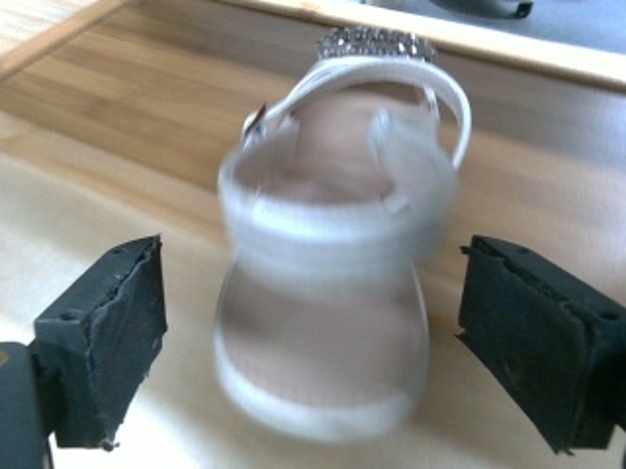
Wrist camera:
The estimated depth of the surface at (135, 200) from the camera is 20.2 centimeters.
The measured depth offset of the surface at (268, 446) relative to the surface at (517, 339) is 6.1 centimeters.
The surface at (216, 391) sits 15.3 centimeters from the camera.
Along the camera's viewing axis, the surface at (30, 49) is 28.1 centimeters out.
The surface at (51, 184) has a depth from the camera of 21.4 centimeters.
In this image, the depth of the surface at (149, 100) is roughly 25.5 centimeters.
